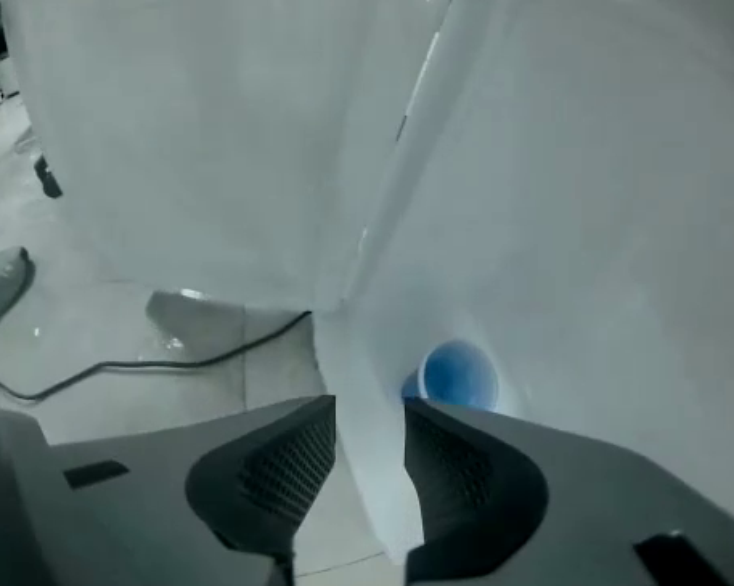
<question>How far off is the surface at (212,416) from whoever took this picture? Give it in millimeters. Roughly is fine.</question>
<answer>approximately 260 mm</answer>
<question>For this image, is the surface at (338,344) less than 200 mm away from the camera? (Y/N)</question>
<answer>N</answer>
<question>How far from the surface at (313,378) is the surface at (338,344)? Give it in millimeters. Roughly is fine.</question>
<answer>approximately 64 mm</answer>
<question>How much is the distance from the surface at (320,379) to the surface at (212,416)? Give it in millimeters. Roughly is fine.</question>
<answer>approximately 148 mm</answer>
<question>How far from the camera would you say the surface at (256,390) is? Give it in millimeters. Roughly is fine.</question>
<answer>approximately 294 mm</answer>
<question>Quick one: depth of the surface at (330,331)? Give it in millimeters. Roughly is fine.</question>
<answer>approximately 317 mm</answer>
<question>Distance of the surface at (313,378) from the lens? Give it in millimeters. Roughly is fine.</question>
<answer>approximately 325 mm</answer>
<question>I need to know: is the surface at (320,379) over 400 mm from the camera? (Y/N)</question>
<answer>N</answer>
